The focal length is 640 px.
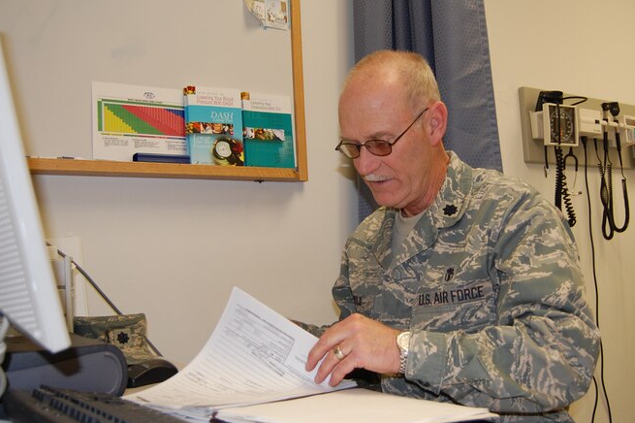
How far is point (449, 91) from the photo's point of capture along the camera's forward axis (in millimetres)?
1961

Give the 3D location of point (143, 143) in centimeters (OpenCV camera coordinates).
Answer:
(-45, -18, 171)

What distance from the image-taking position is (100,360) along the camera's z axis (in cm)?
92

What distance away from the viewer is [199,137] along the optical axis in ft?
5.79

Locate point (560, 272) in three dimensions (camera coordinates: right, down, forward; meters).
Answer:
(0.44, 0.11, 1.14)

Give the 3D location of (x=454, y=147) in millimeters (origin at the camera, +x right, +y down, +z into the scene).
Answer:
(418, -194, 1943)

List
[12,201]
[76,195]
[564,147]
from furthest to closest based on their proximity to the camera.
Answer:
[564,147], [76,195], [12,201]

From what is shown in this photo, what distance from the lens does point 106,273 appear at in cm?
168

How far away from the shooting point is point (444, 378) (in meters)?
1.01

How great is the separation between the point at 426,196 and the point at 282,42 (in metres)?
0.74

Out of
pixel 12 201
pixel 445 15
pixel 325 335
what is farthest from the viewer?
pixel 445 15

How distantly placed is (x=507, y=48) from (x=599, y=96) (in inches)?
26.2

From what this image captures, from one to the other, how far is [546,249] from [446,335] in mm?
287

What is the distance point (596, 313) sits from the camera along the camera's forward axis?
2.73 m

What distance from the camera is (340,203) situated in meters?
2.06

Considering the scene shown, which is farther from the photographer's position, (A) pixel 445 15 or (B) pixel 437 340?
(A) pixel 445 15

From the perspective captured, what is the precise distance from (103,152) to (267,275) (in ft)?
1.87

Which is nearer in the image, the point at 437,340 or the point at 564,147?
the point at 437,340

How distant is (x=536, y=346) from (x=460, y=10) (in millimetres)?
1263

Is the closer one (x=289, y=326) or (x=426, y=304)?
(x=289, y=326)

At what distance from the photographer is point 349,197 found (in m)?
2.08

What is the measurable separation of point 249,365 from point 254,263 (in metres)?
0.85

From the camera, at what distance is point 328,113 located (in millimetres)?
2046
